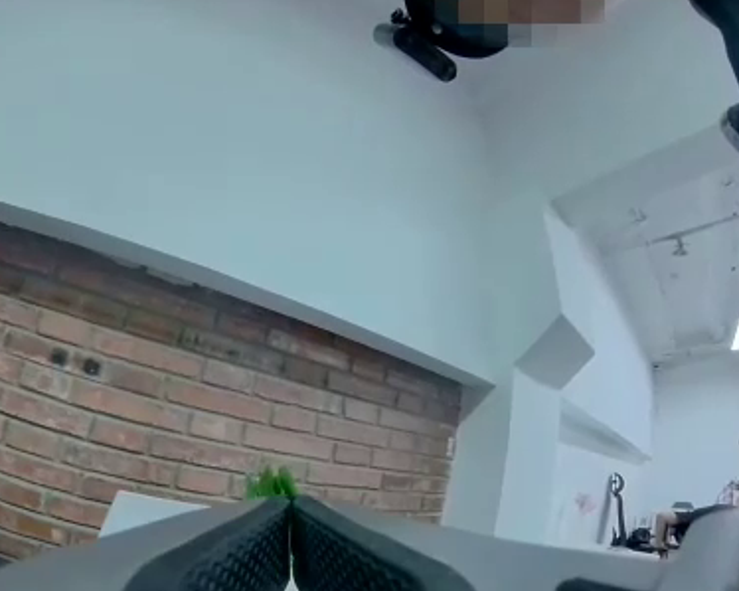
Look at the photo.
Q1. Pixel 319,483 vs the brick wall located at 54,388: how much deeper into the scene is the first, in m? Tell me briefly.
A1. Approximately 0.277 m.

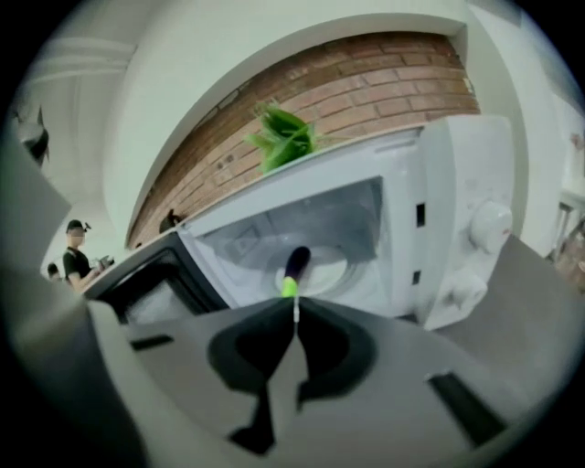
Q2. Pixel 236,176 vs pixel 239,207: how much deeper into the scene is the first, in m? Tell me briefly.
A2. Approximately 0.400 m.

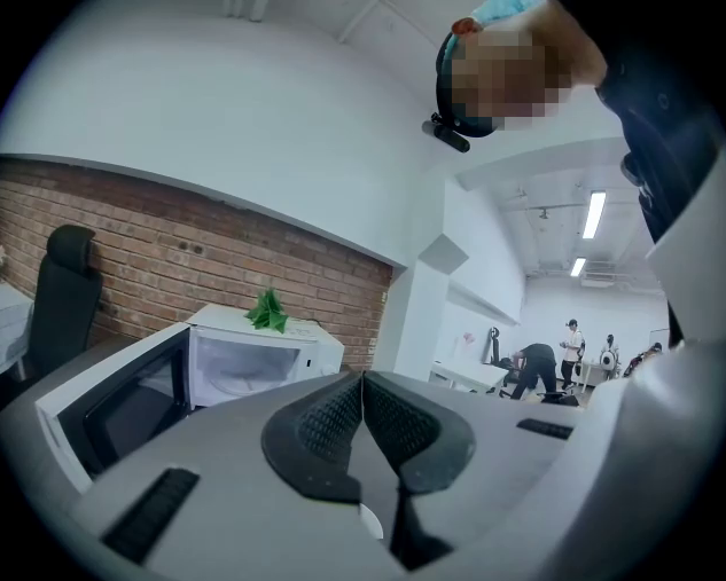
Q3. Pixel 486,193 vs the small green leafy sprig located at 267,309: how much deeper into the scene is the first, in m? Tell me briefly.
A3. Approximately 1.522 m.

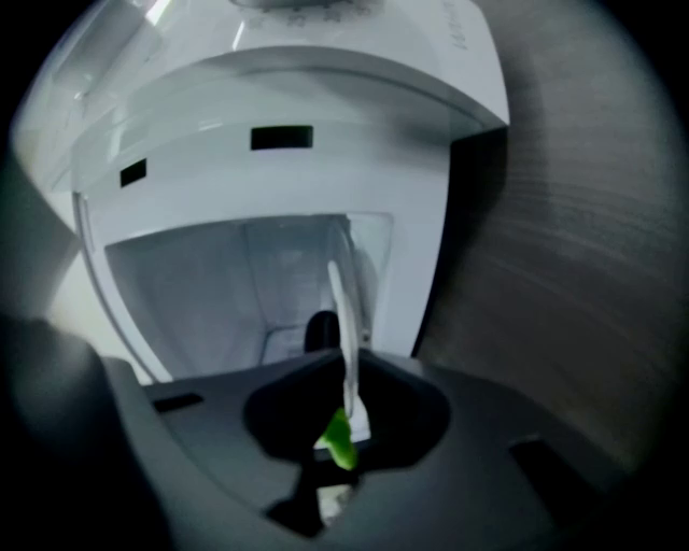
Q4. Pixel 444,288 vs pixel 483,287: how much deeper into the scene is the first, in m? Tell me briefly.
A4. Approximately 0.029 m.

